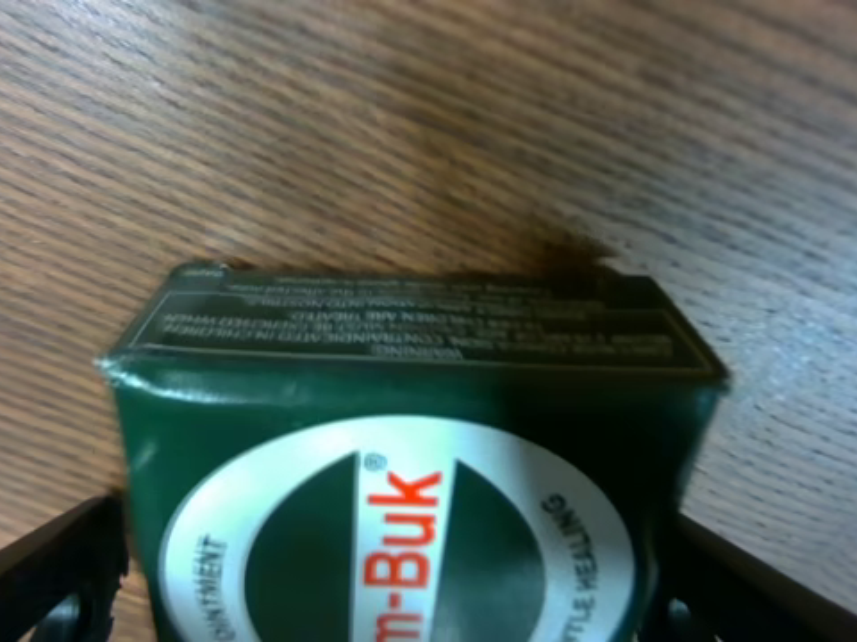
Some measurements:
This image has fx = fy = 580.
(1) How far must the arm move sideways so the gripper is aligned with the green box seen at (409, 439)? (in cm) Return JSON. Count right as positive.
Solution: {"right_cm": 0.4}
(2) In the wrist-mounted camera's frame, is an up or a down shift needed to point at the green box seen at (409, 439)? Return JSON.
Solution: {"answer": "up"}
